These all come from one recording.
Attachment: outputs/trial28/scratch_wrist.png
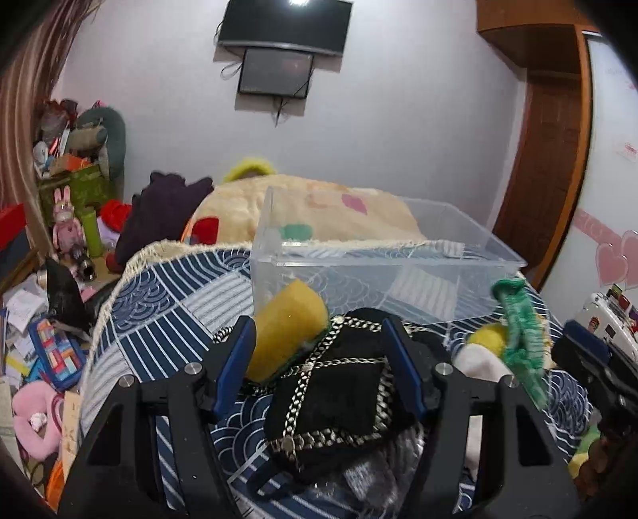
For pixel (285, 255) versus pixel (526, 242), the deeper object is pixel (526, 242).
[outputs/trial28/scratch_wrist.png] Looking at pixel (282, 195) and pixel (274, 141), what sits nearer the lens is pixel (282, 195).
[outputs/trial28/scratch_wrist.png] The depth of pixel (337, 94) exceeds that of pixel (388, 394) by 115 cm.
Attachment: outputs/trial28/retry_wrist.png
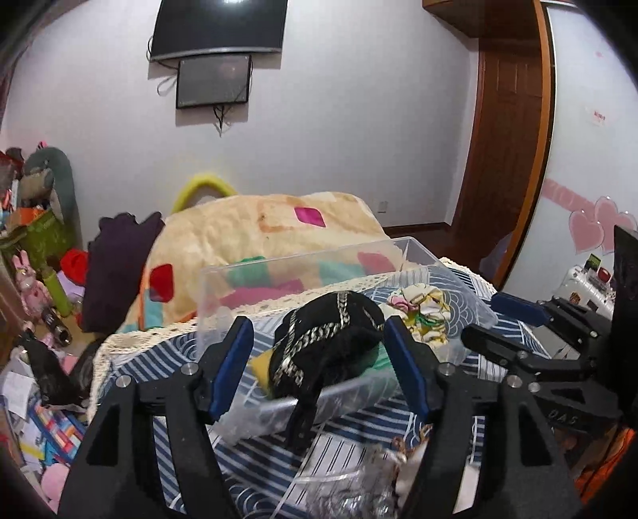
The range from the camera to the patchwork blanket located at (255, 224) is 65 cm.
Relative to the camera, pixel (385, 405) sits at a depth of 19 cm.
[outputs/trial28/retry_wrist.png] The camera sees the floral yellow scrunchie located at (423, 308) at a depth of 22 cm.
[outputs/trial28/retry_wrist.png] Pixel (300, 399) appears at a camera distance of 13 cm.
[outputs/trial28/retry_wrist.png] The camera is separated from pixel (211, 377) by 7 cm.
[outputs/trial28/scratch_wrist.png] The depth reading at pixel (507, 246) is 21 cm.
